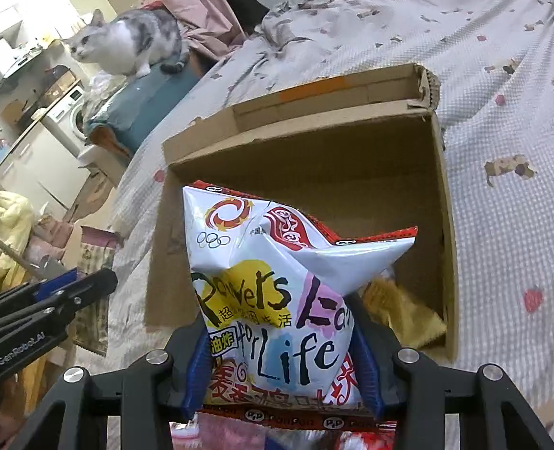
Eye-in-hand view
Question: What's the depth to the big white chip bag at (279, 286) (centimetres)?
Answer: 8.3

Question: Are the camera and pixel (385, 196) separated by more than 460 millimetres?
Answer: no

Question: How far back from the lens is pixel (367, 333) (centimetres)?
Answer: 8.6

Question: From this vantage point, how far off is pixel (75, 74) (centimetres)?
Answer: 216.4

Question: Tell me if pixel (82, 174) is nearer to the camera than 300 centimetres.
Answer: yes

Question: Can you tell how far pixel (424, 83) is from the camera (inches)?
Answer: 9.1

